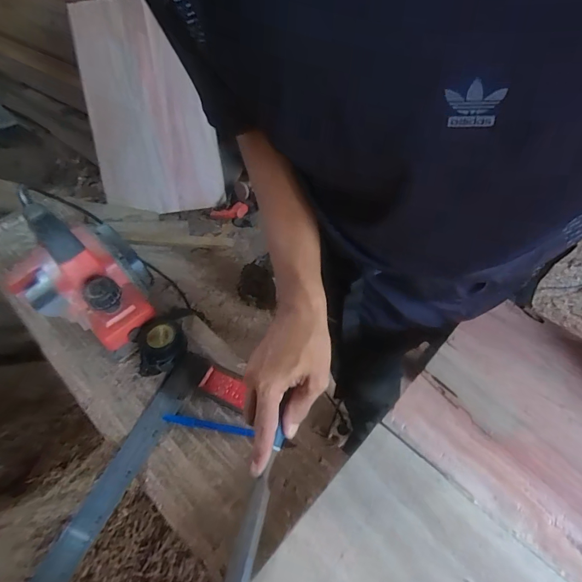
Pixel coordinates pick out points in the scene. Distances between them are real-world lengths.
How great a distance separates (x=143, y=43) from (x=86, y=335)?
5.639 ft

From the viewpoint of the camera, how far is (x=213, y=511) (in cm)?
45.1

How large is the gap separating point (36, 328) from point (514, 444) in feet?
2.15

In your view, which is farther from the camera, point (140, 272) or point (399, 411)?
point (140, 272)

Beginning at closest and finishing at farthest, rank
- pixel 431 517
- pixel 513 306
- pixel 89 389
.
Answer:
1. pixel 431 517
2. pixel 513 306
3. pixel 89 389

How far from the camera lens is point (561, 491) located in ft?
1.24

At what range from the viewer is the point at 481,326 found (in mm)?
477

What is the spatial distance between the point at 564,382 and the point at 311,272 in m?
0.31

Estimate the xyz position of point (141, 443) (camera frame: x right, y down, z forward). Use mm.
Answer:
(-179, 184, 500)

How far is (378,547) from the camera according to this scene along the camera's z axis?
36.8cm

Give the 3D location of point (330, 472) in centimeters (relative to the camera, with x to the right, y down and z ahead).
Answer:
(4.7, 20.8, 46.0)

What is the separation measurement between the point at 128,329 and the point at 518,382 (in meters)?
0.49

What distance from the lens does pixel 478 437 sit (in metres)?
0.41

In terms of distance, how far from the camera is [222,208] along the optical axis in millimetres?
1894

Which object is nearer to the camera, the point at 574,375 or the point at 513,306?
the point at 574,375

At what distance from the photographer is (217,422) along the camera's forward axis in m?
0.51

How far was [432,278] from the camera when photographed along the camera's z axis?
0.40 meters

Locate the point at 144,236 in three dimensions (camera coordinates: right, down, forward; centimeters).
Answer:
(-65.5, -25.1, 182.4)

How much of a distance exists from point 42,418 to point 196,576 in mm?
614

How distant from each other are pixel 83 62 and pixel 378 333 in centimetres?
185.7

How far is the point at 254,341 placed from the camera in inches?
59.68

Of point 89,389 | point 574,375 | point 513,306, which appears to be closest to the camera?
point 574,375

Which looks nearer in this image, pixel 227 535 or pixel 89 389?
pixel 227 535
